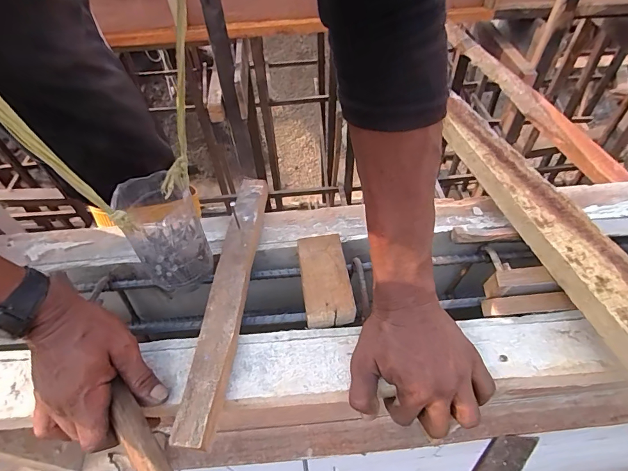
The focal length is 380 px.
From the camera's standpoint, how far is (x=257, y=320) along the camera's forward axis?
15.94 inches

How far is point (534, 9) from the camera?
4.542ft

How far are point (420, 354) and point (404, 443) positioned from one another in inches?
16.10

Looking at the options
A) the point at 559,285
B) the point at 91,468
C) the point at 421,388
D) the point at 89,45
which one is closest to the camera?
the point at 421,388

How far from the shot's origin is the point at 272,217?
1.561ft

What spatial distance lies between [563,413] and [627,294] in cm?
45.1

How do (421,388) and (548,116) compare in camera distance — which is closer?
(421,388)

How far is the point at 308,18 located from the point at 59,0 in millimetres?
1099

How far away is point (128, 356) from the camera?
0.33m

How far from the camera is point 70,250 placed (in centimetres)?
46.0

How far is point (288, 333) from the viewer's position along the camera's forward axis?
0.38 meters

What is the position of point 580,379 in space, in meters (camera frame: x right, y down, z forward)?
(0.260, 0.141, 0.352)

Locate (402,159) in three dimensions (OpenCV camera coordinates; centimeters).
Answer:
(6.8, -5.7, 29.1)

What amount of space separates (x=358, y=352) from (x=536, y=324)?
186mm

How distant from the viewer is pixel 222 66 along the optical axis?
1328 mm

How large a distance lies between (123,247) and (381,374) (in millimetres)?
333

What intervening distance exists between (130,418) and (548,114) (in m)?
1.20

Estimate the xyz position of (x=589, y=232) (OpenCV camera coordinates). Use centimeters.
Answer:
(26.7, -0.2, 36.1)

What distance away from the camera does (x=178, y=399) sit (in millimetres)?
345

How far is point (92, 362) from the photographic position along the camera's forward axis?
310 mm

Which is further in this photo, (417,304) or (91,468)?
(91,468)

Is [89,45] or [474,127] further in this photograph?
[474,127]

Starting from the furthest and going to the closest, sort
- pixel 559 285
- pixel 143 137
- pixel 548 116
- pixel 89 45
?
pixel 548 116
pixel 143 137
pixel 89 45
pixel 559 285
